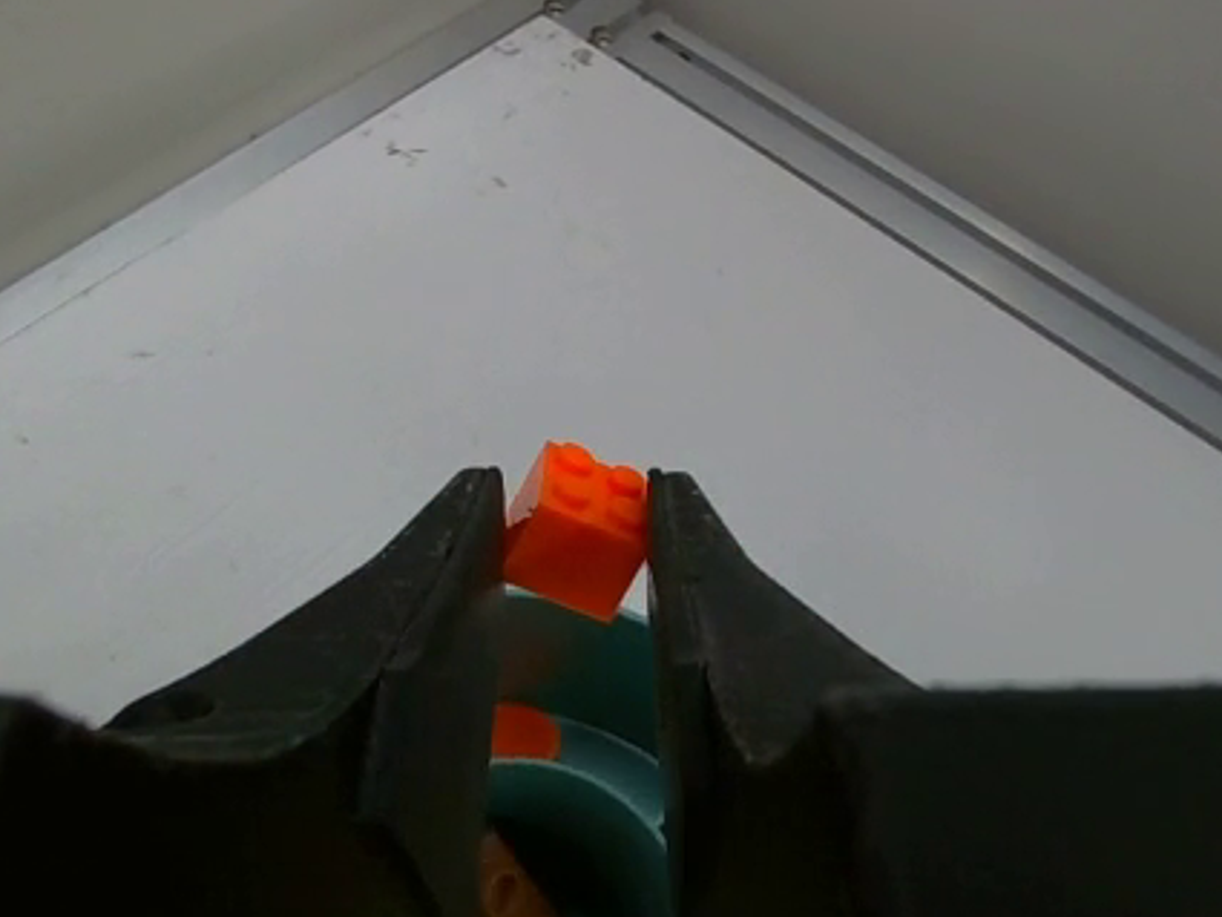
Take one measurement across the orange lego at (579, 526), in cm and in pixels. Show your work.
True size ≈ 1.9 cm
Edges: (549, 596), (606, 467)
Size in pixels = √((606 - 549)² + (596 - 467)²) = 141 px
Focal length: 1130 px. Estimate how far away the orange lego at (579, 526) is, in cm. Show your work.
Distance from the camera = focal length × true size / size in pixels = 1130 × 1.9 / 141 = 15.2 cm
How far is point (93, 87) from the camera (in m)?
0.397
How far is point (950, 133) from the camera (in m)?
0.502
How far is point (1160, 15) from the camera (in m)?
0.421
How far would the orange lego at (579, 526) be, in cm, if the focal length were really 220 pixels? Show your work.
Distance from the camera = focal length × true size / size in pixels = 220 × 1.9 / 141 = 3.0 cm
